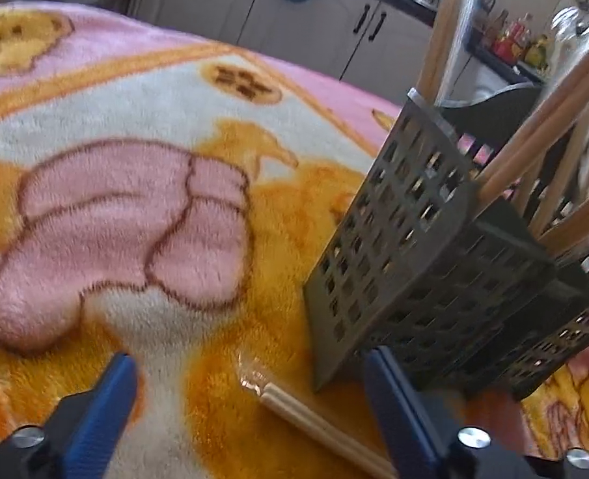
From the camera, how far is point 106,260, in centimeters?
17.7 centimeters

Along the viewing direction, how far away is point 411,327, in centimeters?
16.1 centimeters

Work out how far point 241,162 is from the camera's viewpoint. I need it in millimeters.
287 millimeters

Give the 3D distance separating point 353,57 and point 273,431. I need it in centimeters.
146.7 centimeters

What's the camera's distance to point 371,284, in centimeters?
16.4 centimeters

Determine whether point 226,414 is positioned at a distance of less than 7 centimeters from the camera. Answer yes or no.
no

